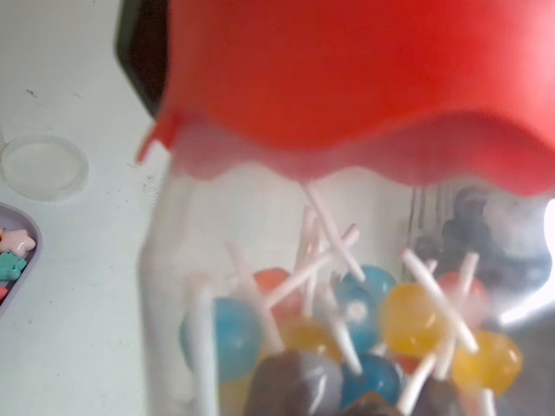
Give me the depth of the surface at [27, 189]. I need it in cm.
44.9

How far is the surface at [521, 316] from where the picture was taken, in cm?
7.1

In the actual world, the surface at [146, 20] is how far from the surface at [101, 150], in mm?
455

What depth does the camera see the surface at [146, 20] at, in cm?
7.1

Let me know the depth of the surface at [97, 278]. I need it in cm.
41.8

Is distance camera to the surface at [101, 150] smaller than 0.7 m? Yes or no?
yes

